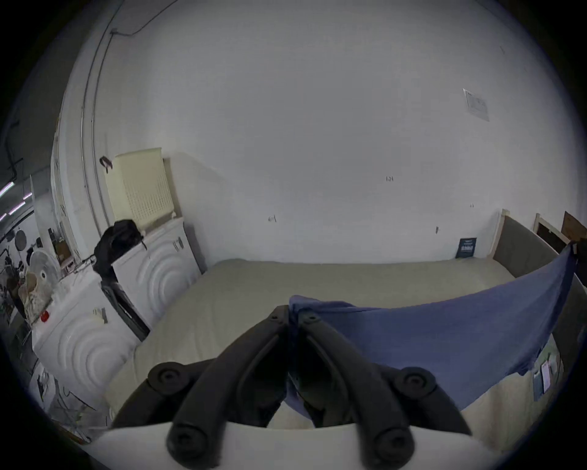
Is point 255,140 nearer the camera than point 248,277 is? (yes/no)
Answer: yes
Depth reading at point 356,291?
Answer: 736 millimetres
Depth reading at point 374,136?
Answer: 682 millimetres
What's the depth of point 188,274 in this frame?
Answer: 1003 millimetres
